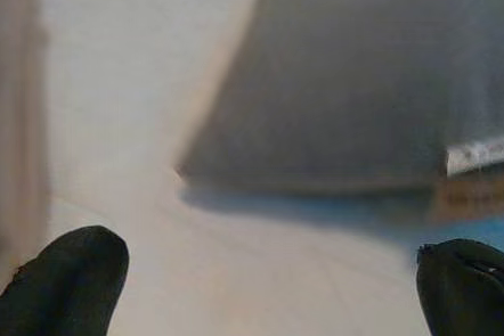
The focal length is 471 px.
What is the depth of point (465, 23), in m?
0.218
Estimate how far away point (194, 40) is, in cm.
47.8
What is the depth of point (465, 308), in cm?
8.3
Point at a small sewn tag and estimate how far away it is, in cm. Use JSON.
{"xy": [479, 154], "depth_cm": 22.7}
